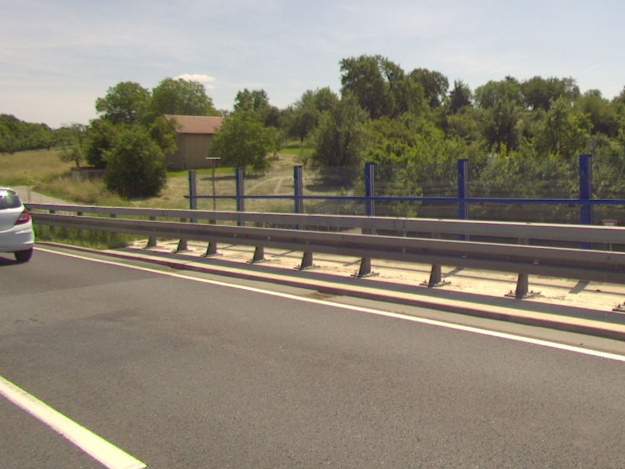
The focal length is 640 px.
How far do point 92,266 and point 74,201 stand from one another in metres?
40.8

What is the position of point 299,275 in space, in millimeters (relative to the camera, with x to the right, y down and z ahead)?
(-165, 624, 10557)

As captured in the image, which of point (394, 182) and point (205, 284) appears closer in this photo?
point (205, 284)

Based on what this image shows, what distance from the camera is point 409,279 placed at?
9.45 m

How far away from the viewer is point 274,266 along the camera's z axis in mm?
11892

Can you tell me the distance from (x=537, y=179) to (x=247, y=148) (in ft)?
136

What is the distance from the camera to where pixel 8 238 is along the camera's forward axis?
37.1 feet

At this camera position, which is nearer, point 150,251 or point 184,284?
point 184,284

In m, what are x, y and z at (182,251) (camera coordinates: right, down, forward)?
(-2.85, 0.34, 15.24)

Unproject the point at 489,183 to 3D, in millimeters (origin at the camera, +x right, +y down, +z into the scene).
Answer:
(8659, -2395, 30604)

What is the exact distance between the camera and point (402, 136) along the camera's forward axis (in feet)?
223

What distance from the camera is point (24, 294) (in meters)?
10.8

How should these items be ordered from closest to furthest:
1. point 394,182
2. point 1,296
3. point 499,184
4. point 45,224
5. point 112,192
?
1. point 1,296
2. point 45,224
3. point 499,184
4. point 394,182
5. point 112,192

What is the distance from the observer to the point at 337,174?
56.6 metres

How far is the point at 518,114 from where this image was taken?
195 ft

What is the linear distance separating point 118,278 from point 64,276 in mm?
886

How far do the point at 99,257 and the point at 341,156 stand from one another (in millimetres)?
43838

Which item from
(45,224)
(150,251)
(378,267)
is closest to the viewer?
(378,267)

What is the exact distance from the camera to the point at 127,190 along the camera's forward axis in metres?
51.3

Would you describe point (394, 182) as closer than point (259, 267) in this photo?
No

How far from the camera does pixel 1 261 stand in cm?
1106

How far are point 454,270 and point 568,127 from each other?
28.7 metres

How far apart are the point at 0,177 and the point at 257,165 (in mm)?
32283
